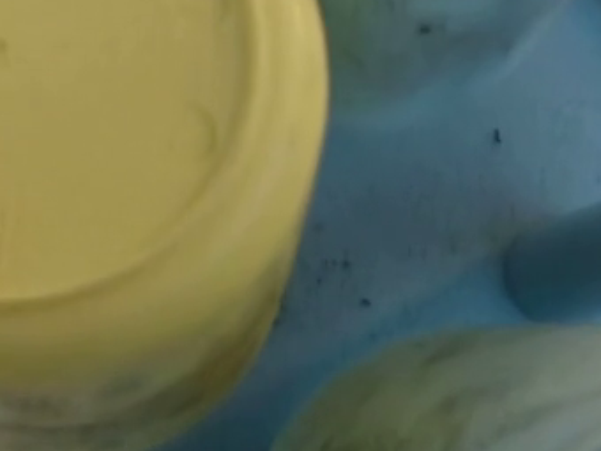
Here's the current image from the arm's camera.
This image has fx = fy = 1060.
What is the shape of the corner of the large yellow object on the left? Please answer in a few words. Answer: Broadly rounded
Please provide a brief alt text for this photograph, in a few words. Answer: Blurry close-up of a yellow object on a speckled blue surface
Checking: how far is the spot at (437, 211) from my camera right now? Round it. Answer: 24 cm.
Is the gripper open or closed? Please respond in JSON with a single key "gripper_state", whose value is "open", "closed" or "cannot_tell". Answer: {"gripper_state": "cannot_tell"}
